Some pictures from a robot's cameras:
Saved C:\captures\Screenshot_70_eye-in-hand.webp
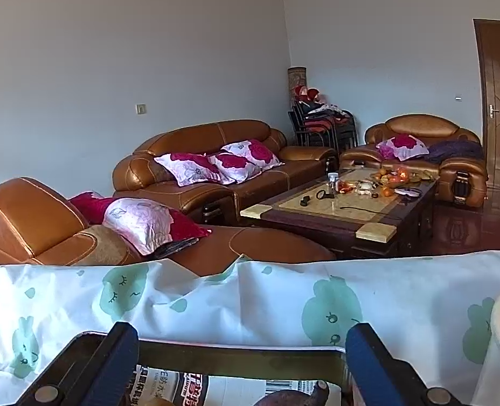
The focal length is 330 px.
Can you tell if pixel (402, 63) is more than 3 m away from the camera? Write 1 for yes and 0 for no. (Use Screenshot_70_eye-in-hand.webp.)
1
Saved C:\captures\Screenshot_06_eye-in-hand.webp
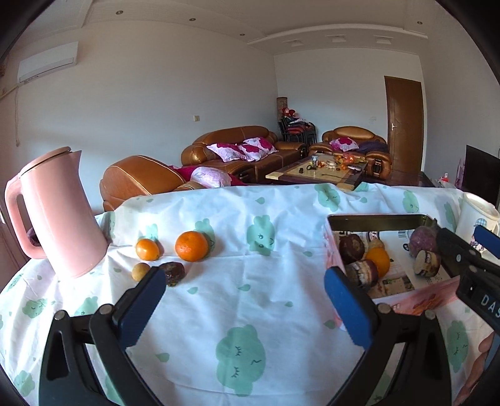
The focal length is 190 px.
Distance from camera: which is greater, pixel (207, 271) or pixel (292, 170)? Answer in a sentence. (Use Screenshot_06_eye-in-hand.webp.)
Depth comparison of pixel (207, 271) and pixel (292, 170): the farther is pixel (292, 170).
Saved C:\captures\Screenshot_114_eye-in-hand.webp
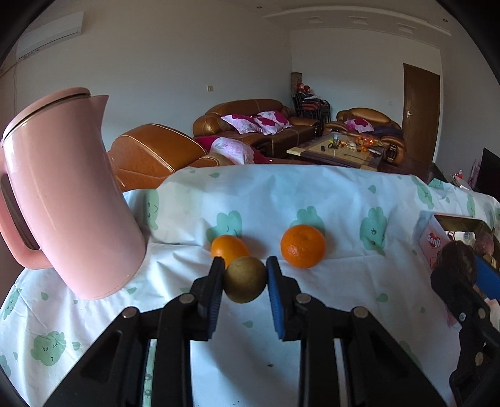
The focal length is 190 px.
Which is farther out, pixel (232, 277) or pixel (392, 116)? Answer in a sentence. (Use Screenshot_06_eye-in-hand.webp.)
Of the pair pixel (232, 277) and pixel (392, 116), the one farther out is pixel (392, 116).
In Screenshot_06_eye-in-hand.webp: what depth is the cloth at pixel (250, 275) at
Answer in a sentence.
Seen from the camera, the cloth at pixel (250, 275) lies at a depth of 0.23 m.
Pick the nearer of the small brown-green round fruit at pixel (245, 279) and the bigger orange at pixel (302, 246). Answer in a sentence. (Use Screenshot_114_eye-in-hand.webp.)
Between the small brown-green round fruit at pixel (245, 279) and the bigger orange at pixel (302, 246), the one closer to the camera is the small brown-green round fruit.
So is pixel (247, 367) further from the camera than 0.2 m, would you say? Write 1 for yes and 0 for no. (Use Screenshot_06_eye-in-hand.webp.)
0
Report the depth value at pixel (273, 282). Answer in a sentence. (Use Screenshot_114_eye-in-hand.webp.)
Pixel (273, 282) is at a depth of 0.09 m.
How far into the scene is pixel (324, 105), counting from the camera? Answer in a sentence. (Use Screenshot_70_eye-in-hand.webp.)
The camera depth at pixel (324, 105) is 4.04 m.
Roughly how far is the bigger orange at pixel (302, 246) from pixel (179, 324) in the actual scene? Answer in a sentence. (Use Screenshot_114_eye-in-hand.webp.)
The bigger orange at pixel (302, 246) and pixel (179, 324) are 0.14 m apart.
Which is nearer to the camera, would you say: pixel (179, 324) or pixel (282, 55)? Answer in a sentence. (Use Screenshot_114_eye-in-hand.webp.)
Checking pixel (179, 324) against pixel (282, 55), the one with less depth is pixel (179, 324).
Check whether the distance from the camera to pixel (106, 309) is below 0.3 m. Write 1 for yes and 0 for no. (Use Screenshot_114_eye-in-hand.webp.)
1
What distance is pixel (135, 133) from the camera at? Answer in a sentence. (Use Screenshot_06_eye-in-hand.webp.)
The camera depth at pixel (135, 133) is 1.95 m.
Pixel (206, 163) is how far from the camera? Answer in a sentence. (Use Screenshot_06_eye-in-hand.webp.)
The camera's distance to pixel (206, 163) comes out to 2.32 m.
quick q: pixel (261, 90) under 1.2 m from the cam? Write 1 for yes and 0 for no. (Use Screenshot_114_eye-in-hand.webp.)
0
